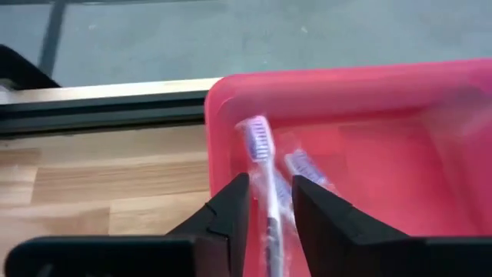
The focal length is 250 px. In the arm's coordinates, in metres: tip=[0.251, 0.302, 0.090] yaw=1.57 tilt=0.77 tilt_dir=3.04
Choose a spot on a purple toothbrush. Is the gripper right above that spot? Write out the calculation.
Purple toothbrush: pixel (261, 141)
Where the gripper would land: (254, 207)
Gap right in the picture: about 0.002 m
Gap up in the picture: about 0.036 m
Picture right, in the arm's axes = (cos(yaw), sin(yaw)) = (cos(1.57), sin(1.57)) = (0.001, 1.000)
Picture up, in the arm's axes = (-sin(yaw), cos(yaw)) = (-1.000, 0.001)
Move = gap right * picture right + gap up * picture up = 0.002 * (0.001, 1.000) + 0.036 * (-1.000, 0.001) = (-0.036, 0.002) m
New position = tip + move = (0.251, 0.302) + (-0.036, 0.002) = (0.215, 0.304) m
Distance to move = sqrt((-0.036)^2 + 0.002^2) = 0.036 m
Lined up (within 0.02 m)? 0.036 >= 0.02, so no
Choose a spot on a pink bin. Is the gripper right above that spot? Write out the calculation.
Pink bin: pixel (369, 101)
Where the gripper would land: (254, 207)
Gap right in the picture: about 0.081 m
Gap up in the picture: about 0.072 m
Picture right, in the arm's axes = (cos(yaw), sin(yaw)) = (cos(1.57), sin(1.57)) = (0.001, 1.000)
Picture up, in the arm's axes = (-sin(yaw), cos(yaw)) = (-1.000, 0.001)
Move = gap right * picture right + gap up * picture up = 0.081 * (0.001, 1.000) + 0.072 * (-1.000, 0.001) = (-0.072, 0.081) m
New position = tip + move = (0.251, 0.302) + (-0.072, 0.081) = (0.179, 0.383) m
Distance to move = sqrt((-0.072)^2 + 0.081^2) = 0.108 m
Lined up (within 0.02 m)? 0.108 >= 0.02, so no
